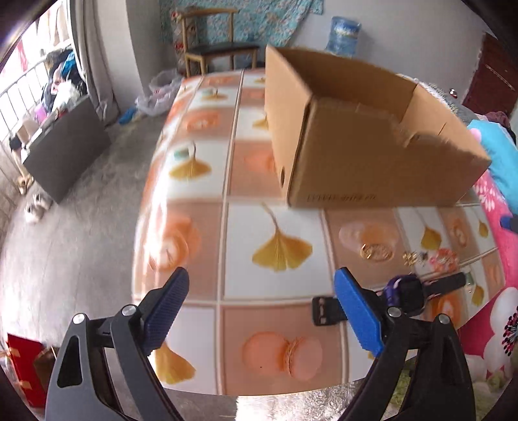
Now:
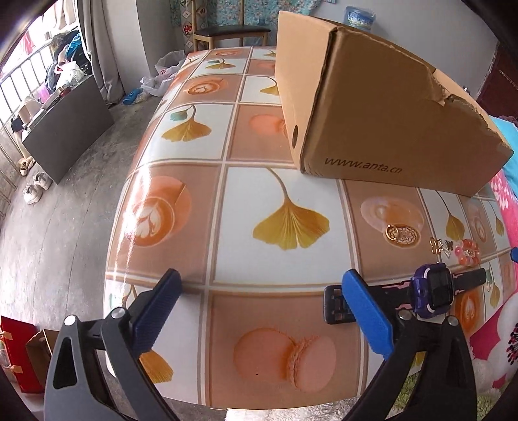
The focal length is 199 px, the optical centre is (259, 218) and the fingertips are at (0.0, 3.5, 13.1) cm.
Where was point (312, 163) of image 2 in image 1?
[297, 200]
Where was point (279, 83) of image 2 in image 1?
[269, 118]
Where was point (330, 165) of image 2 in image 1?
[312, 201]
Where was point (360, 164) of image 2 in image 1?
[338, 196]
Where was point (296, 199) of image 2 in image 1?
[284, 230]
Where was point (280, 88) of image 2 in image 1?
[270, 124]
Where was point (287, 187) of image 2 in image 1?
[278, 219]
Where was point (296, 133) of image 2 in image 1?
[283, 174]
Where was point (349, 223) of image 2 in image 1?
[329, 247]
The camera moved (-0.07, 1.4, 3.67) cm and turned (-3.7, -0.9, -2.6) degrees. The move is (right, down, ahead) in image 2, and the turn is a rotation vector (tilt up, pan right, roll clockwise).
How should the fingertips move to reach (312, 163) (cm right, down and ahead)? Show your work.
Same point in image 1: (297, 200)
Lens distortion: too large to triangulate
Depth: about 14.0 cm
Right of the camera: about 3.9 cm
Down from the camera: about -4.1 cm
From the fingertips = (right, down, depth) - fingertips = (3.9, -4.1, 14.0) - (0.0, 3.5, 13.1) = (3.9, -7.6, 0.9) cm
Between the fingers? no
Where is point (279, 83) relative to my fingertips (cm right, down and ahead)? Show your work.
Same point in image 1: (269, 118)
Lens distortion: too large to triangulate
Depth: about 21.6 cm
Right of the camera: about 2.6 cm
Down from the camera: about -17.6 cm
From the fingertips = (right, down, depth) - fingertips = (2.6, -17.6, 21.6) - (0.0, 3.5, 13.1) = (2.6, -21.1, 8.5) cm
Between the fingers? no
